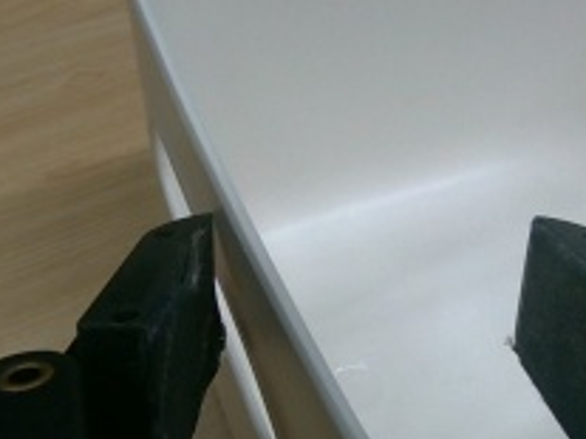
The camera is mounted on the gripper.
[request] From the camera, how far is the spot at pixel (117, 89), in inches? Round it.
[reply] 12 in
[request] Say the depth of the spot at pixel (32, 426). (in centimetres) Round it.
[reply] 6 cm
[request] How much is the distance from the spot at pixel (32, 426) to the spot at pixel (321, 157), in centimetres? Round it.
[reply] 20 cm
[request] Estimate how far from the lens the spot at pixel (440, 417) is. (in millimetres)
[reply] 212 mm
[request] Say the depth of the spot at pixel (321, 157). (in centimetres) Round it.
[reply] 25 cm
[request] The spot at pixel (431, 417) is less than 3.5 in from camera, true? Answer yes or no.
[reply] no
